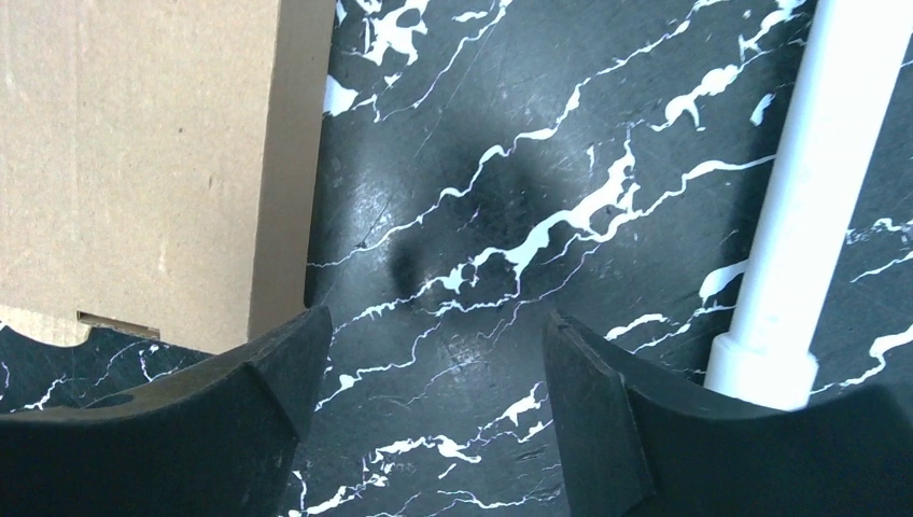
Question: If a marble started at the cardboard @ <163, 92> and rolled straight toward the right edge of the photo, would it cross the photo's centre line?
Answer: yes

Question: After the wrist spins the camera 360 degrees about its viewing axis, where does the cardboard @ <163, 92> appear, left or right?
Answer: left

